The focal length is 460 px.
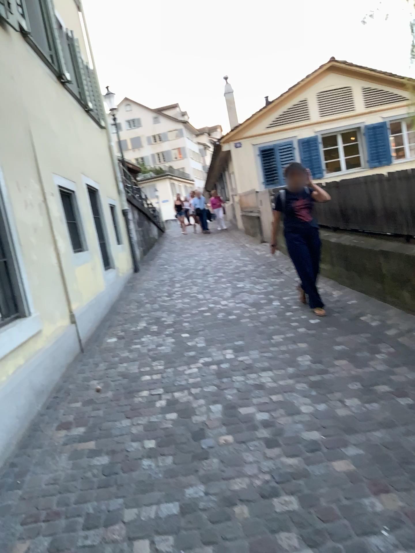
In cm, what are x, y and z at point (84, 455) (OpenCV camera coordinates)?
(-69, 105, 262)

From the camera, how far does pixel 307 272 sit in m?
4.87

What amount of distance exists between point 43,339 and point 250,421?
1957 millimetres

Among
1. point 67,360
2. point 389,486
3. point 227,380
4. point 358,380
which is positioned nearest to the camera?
point 389,486

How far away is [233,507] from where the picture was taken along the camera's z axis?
6.66 ft

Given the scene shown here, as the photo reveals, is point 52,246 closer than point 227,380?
No

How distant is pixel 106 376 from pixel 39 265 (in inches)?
46.1

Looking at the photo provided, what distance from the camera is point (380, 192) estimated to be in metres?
4.45

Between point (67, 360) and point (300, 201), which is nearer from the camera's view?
point (67, 360)

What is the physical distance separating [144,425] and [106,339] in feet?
7.06

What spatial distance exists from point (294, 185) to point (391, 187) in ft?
3.04

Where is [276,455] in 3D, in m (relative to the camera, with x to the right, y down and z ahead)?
(0.36, 0.95, 2.37)

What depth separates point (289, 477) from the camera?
2180mm

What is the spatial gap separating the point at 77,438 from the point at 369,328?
2.60 m

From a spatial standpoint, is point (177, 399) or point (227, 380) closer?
point (177, 399)

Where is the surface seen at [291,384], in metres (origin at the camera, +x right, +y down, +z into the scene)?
(0.59, 0.78, 3.17)

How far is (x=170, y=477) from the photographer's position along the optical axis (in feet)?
7.59

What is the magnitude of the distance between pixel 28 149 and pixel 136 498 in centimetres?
341

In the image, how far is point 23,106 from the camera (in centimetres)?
448

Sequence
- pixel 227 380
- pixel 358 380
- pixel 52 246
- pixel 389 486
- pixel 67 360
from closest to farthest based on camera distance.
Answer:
pixel 389 486
pixel 358 380
pixel 227 380
pixel 67 360
pixel 52 246

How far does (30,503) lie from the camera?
2246 mm

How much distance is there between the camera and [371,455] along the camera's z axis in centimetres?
225

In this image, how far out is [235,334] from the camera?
14.7ft
